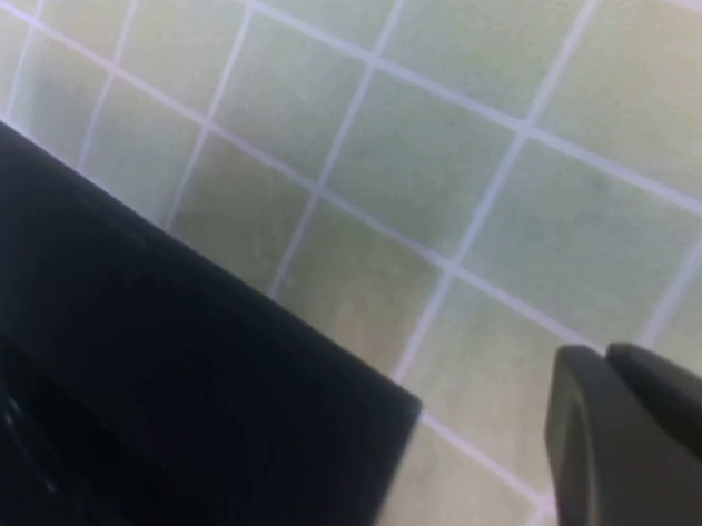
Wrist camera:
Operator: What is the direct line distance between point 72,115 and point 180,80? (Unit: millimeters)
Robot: around 55 millimeters
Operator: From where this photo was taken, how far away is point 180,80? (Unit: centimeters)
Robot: around 23.3 centimeters
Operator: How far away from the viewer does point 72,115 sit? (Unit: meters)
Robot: around 0.260 meters
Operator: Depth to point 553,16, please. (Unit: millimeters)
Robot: around 171 millimeters
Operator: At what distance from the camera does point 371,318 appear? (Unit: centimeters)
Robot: around 19.6 centimeters
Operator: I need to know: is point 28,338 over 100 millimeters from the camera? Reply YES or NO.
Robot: YES
